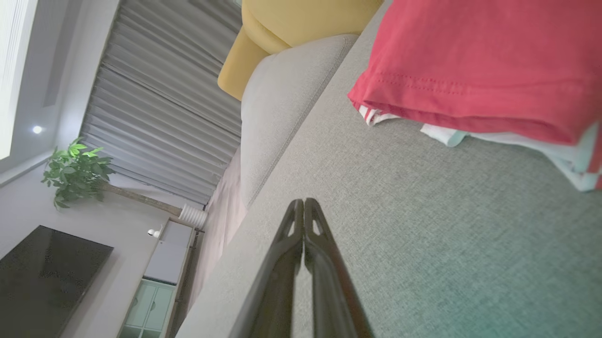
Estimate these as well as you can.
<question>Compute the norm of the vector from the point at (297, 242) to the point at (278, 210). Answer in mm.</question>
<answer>About 222 mm.</answer>
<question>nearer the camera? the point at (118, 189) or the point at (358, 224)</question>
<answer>The point at (358, 224).</answer>
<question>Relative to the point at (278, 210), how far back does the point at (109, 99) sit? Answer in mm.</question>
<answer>About 2731 mm.</answer>
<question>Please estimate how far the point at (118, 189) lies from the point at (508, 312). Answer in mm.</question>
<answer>About 3863 mm.</answer>
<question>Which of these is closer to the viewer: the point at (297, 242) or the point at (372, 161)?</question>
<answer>The point at (297, 242).</answer>
